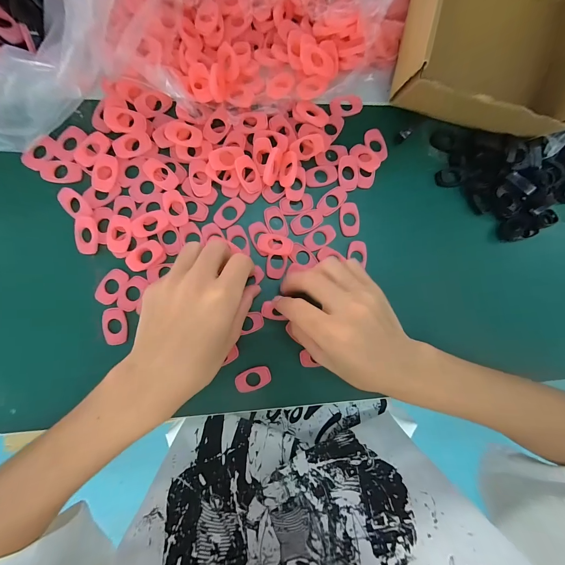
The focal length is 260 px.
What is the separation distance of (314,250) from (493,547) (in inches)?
10.03

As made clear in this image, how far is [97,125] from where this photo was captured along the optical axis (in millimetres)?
236

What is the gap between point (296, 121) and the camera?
0.25m

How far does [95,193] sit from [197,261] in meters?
0.13

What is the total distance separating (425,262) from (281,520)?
1.895 feet

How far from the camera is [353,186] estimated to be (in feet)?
0.85

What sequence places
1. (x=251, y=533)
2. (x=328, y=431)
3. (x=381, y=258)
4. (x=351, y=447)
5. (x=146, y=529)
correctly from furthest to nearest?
(x=381, y=258) → (x=328, y=431) → (x=351, y=447) → (x=251, y=533) → (x=146, y=529)

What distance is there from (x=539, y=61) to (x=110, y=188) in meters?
0.44

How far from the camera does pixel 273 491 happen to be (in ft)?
0.98

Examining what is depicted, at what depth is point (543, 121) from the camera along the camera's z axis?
0.756ft

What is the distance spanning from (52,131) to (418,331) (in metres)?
0.75

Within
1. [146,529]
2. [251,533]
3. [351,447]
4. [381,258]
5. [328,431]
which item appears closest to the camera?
[146,529]

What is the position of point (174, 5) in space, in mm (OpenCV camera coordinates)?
(-88, -226, 216)

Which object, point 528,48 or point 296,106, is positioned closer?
point 296,106

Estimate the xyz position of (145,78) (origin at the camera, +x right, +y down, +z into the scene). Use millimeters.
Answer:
(-123, -183, 237)

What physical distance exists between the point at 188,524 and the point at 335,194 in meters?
0.34

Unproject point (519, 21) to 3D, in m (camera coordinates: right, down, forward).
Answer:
(0.247, -0.272, 0.276)

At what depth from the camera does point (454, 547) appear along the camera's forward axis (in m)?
0.20

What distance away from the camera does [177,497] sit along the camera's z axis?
0.820 ft

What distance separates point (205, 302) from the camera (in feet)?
0.55

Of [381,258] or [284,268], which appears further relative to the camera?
[381,258]

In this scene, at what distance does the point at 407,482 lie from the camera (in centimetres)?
24.7

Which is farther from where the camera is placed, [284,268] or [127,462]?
[127,462]
